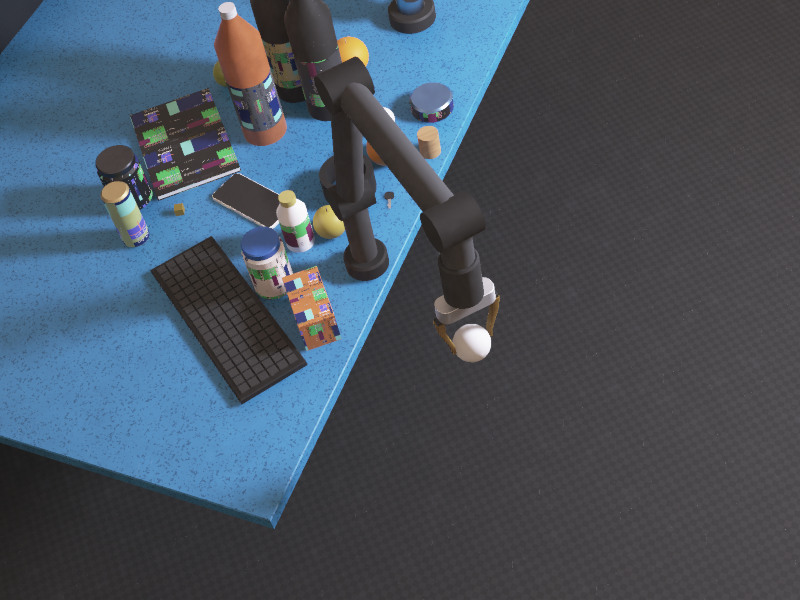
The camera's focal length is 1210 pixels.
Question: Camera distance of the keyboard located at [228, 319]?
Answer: 2.13 m

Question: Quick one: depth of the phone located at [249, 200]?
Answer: 2.30 m

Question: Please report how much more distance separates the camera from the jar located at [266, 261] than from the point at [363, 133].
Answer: 0.40 m

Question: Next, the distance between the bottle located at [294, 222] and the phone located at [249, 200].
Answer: 0.19 m

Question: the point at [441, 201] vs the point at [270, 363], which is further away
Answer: The point at [270, 363]

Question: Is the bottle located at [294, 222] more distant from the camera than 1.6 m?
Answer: Yes

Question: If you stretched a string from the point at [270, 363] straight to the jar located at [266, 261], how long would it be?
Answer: 0.17 m

